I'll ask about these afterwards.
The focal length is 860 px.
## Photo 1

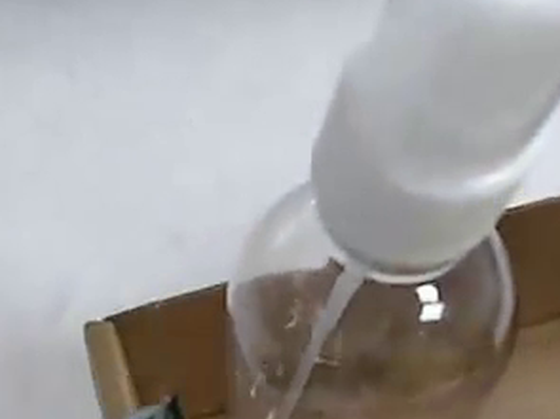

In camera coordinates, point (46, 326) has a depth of 21 centimetres.
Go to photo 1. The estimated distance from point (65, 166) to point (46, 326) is 6 centimetres.
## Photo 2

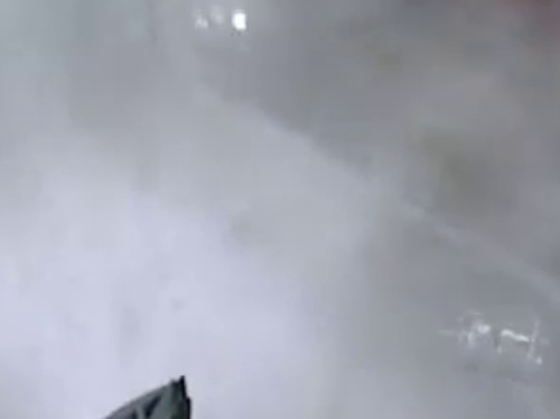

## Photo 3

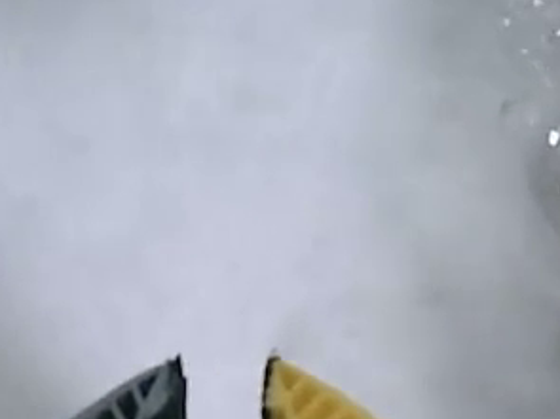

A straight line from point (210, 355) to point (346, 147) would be 6 centimetres long.
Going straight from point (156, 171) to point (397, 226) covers 5 centimetres.
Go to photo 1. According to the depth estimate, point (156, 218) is 24 centimetres from the camera.
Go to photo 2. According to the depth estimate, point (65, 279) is 18 centimetres from the camera.
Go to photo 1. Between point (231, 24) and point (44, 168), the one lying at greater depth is point (231, 24).
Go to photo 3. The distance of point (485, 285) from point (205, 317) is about 6 centimetres.
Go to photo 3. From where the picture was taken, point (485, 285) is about 20 centimetres away.
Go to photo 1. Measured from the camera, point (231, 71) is 28 centimetres away.
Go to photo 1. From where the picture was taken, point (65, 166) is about 25 centimetres away.
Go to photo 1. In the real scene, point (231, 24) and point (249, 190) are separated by 8 centimetres, point to point.
